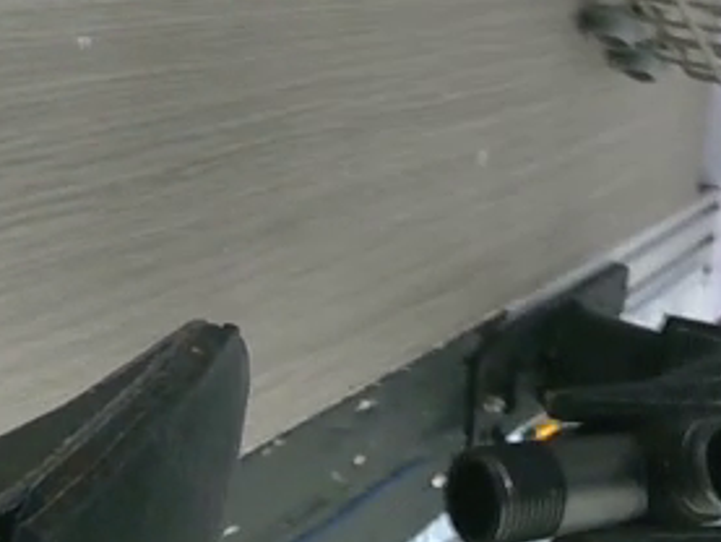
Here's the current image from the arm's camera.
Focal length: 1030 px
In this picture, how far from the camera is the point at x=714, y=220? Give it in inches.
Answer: 33.9in
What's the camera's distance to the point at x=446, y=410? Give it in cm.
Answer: 55.8cm
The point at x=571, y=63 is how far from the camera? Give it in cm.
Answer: 57.6cm
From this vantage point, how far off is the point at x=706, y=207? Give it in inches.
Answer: 32.7in
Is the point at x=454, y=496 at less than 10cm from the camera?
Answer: nope
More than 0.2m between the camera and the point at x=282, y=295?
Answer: yep
